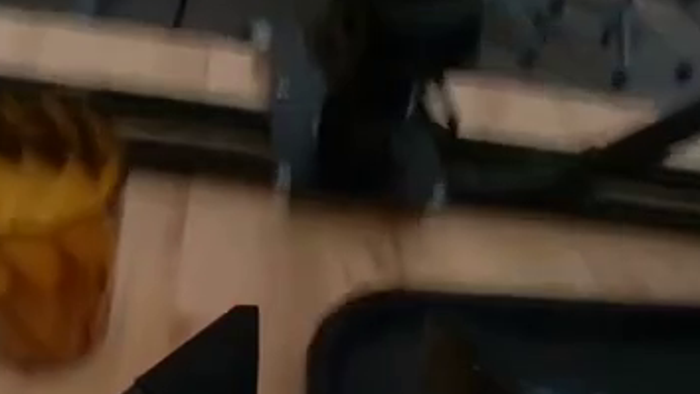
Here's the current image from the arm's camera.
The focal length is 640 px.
The picture puts the surface at <161, 383> at a depth of 3 inches.
The camera is separated from the surface at <267, 129> by 18 inches.
Straight-line distance, the surface at <109, 351> to the surface at <267, 129>: 8 inches.
